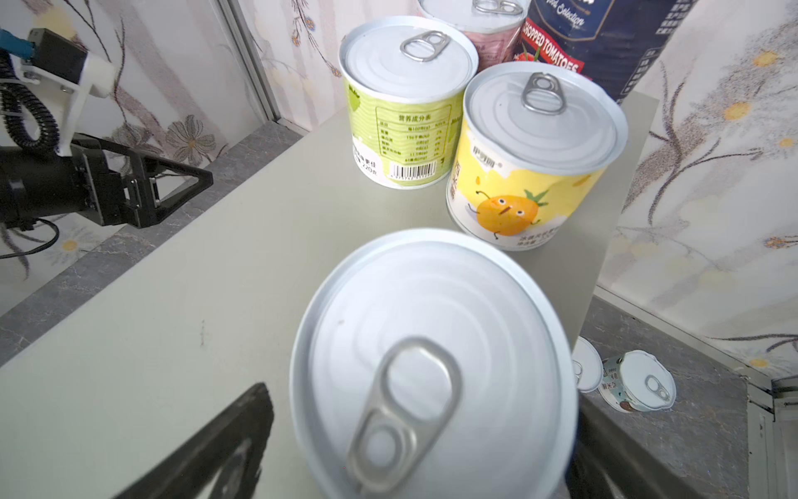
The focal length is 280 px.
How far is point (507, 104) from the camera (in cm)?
13.6
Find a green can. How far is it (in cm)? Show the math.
Location: (408, 59)
Endpoints: (348, 110), (463, 93)
Size in pixels = √((463 − 348)² + (110 − 93)²) = 116 px
Real size ≈ 6.1 cm
Distance from the camera = focal length × real size / size in pixels = 280 × 6.1 / 116 = 14.7 cm
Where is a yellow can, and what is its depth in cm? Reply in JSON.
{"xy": [544, 134], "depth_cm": 12.8}
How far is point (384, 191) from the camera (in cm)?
18.4
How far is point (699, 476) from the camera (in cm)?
40.1
